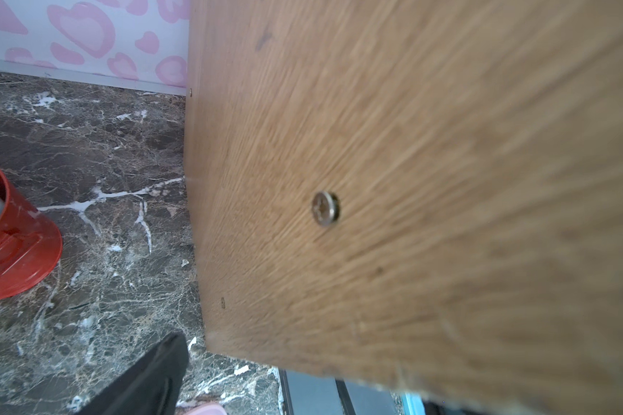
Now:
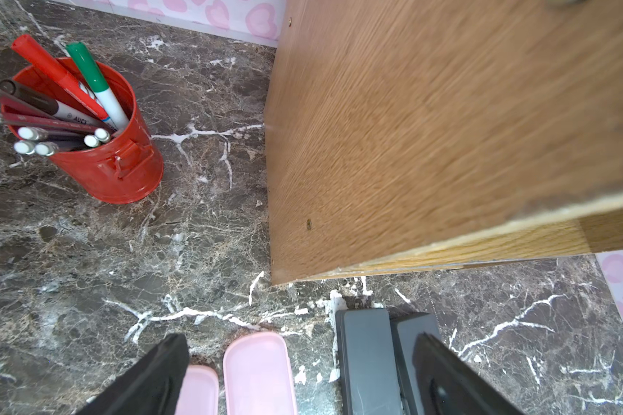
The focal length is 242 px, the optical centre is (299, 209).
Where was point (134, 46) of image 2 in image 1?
[15, 106]
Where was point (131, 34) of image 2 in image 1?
[11, 91]
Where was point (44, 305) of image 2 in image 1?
out of view
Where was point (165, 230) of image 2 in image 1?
[69, 317]
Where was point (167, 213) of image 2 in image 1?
[70, 296]
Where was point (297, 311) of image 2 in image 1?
[237, 371]
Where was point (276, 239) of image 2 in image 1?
[205, 303]
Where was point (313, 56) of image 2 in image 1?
[209, 138]
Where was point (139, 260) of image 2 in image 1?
[34, 363]
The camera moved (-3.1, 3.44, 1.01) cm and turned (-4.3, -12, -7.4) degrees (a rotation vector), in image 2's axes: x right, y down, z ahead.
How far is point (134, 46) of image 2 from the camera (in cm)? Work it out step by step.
Match in image 1: (15, 106)
Lens distortion: small, but non-square pixels can throw off triangulation
Depth by eye ≈ 36.7 cm
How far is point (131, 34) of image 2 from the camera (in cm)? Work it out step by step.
Match in image 1: (11, 91)
Lens distortion: small, but non-square pixels can throw off triangulation
Depth by eye ≈ 37.3 cm
